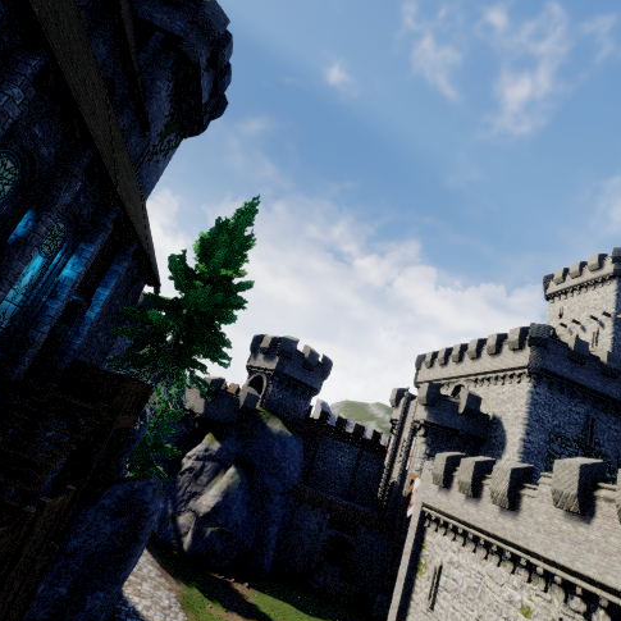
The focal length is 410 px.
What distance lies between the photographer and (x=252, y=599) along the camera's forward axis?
2526cm

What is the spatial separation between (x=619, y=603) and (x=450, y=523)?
1070 cm

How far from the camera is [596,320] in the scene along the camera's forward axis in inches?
1709

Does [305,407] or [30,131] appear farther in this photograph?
[305,407]

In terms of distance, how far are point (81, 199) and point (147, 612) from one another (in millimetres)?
18703

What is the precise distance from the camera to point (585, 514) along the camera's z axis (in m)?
16.1

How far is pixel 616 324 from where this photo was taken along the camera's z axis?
41313mm

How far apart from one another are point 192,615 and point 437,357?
34.9m

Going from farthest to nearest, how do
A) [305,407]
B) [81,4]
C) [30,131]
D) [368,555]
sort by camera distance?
[305,407] → [368,555] → [81,4] → [30,131]

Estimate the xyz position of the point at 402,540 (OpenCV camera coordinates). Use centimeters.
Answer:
(663, 1633, 3022)

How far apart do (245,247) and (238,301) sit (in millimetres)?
2989

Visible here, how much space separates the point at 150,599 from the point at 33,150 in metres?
20.8

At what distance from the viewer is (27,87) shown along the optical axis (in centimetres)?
722

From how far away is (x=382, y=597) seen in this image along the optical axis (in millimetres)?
29941

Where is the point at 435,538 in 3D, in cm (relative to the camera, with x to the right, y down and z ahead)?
(763, 1368, 2557)

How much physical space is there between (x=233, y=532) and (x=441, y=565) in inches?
540

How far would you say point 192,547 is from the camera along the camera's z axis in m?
28.1

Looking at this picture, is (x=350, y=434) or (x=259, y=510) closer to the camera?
(x=259, y=510)

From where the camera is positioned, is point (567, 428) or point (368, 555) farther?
point (368, 555)

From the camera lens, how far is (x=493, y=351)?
36.6 m

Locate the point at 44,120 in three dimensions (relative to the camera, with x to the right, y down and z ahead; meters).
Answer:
(-5.70, -4.08, 8.64)

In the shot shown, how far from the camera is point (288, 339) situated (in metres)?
38.8

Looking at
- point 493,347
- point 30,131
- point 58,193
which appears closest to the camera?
point 30,131
